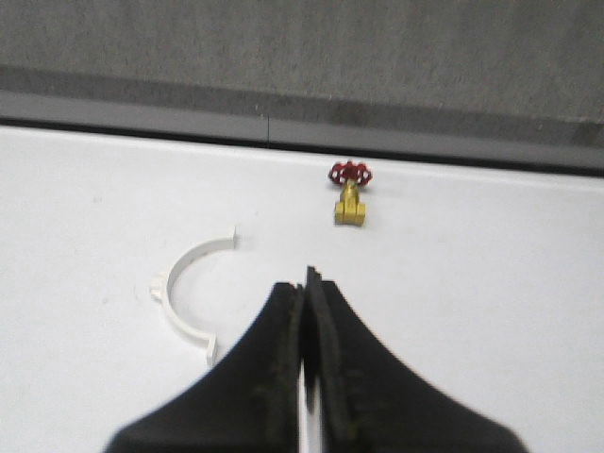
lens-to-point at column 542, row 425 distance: 39.4 centimetres
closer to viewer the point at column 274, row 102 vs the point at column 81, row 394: The point at column 81, row 394
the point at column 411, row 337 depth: 44.3 centimetres
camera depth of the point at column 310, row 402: 10.5 centimetres
